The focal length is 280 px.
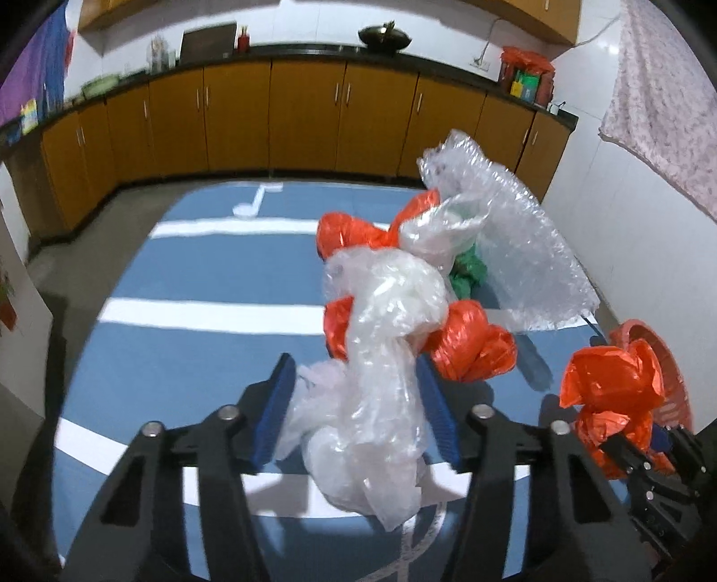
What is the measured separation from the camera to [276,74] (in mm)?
1013

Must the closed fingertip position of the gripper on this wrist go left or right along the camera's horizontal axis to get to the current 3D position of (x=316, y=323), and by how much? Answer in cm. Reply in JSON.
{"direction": "left", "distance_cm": 3.1}

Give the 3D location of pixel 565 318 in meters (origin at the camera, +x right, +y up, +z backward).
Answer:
(0.139, -0.018, -0.145)

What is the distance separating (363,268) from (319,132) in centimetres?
143.7

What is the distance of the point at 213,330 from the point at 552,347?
309mm

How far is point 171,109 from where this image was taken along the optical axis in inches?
39.83

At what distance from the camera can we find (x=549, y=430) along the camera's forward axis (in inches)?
2.35

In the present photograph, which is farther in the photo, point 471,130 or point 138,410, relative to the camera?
point 471,130

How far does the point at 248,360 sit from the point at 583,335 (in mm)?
340

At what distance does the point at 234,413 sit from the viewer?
0.229 ft

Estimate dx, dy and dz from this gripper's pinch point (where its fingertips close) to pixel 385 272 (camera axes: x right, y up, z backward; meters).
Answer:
(0.014, 0.045, -0.004)

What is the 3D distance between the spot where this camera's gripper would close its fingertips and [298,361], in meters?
0.07

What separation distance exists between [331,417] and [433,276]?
3.33 inches

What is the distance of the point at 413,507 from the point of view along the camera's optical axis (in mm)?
81

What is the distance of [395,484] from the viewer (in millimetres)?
81

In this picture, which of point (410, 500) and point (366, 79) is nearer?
point (410, 500)

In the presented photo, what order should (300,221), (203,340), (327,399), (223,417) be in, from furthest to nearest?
(300,221) → (203,340) → (327,399) → (223,417)

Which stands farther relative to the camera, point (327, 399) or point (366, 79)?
point (366, 79)

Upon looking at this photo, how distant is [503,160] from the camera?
1426mm

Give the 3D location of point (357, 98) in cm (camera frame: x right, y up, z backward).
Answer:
(0.3, 100.3, -116.2)

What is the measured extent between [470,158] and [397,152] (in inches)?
56.30

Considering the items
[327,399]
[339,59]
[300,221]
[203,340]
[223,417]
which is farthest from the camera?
[339,59]

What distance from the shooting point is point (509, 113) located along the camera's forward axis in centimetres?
118.9

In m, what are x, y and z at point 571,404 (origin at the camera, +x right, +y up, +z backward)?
(0.149, -0.078, -0.136)

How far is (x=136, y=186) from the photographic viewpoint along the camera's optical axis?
1.34 metres

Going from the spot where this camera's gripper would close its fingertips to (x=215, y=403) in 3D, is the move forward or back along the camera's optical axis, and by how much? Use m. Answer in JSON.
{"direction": "forward", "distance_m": 0.023}

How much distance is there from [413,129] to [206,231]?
1.41 m
